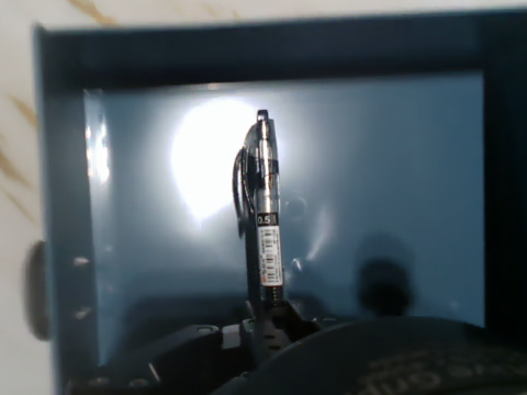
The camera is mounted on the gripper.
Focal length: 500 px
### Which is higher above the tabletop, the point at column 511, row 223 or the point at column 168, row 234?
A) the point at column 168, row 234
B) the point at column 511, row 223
B

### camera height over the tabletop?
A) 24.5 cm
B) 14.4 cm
A

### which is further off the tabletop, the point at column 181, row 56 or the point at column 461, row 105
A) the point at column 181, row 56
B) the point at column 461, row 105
A

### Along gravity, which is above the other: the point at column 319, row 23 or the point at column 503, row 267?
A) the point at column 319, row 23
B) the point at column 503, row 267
A

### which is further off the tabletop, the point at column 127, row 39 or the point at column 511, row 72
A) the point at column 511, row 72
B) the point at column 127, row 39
B

